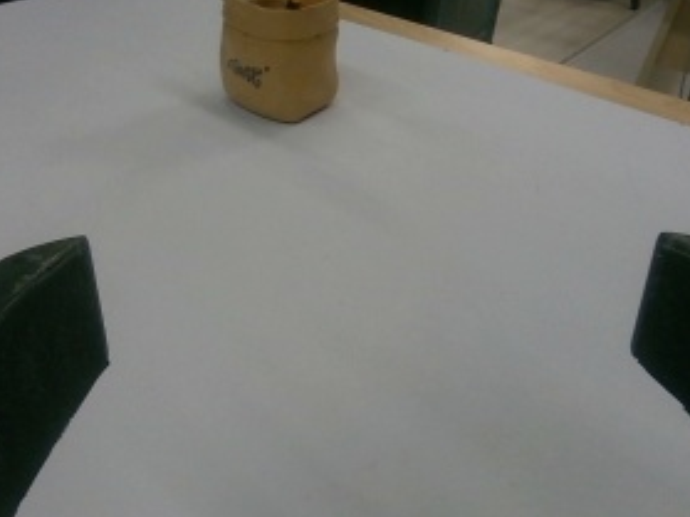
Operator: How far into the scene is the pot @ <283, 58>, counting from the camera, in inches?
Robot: 13.7 inches
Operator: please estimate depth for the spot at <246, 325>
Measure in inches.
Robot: 9.3 inches
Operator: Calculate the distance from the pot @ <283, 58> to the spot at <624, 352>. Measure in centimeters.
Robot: 25.9 centimeters
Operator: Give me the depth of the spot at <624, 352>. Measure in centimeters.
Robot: 23.3 centimeters
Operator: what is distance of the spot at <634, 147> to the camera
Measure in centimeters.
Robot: 37.1 centimeters
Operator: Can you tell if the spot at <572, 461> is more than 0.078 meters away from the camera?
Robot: yes
